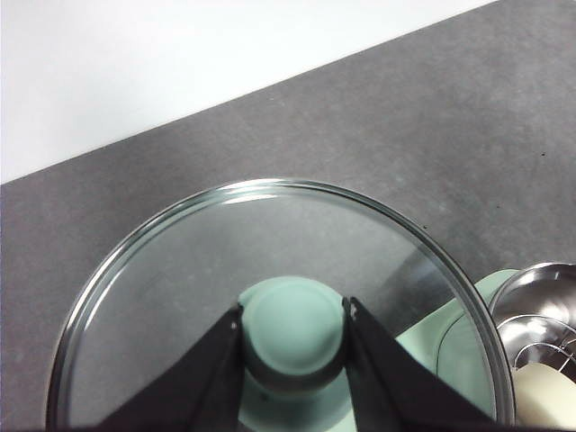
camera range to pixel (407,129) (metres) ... 0.56
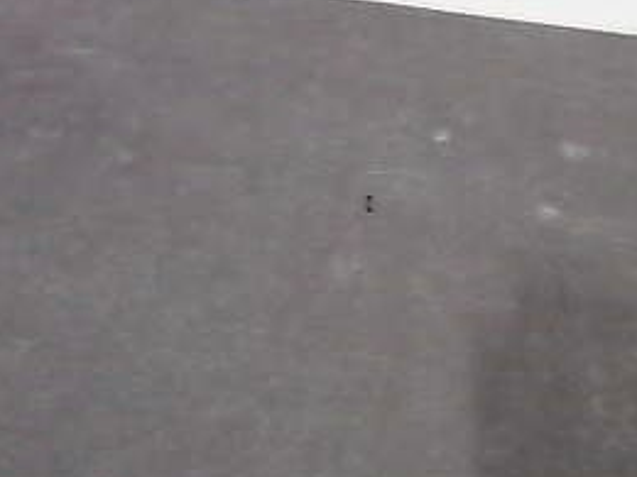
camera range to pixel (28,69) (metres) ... 0.57
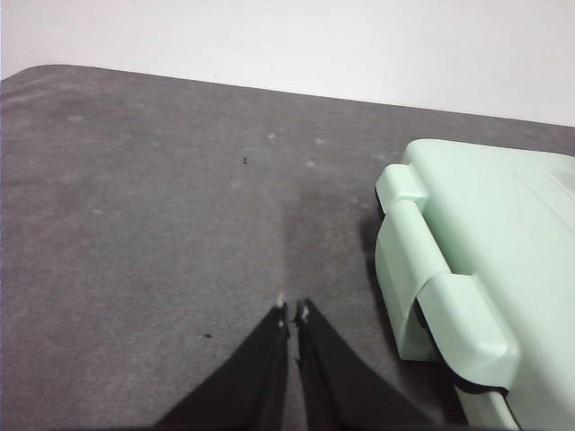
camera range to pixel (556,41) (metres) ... 0.66
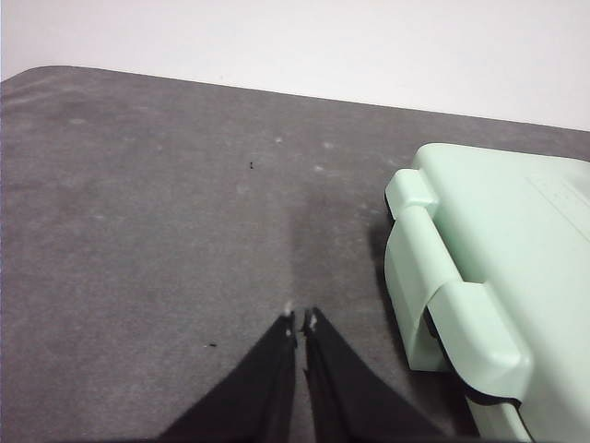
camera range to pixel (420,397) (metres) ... 0.24
